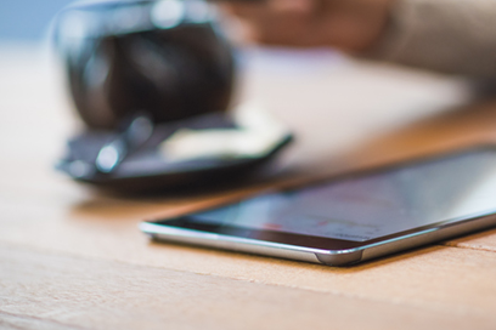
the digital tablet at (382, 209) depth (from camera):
49 centimetres
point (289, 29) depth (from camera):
82 centimetres
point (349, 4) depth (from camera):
80 centimetres
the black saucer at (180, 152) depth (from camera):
59 centimetres
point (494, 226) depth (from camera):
47 centimetres
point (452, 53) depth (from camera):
84 centimetres
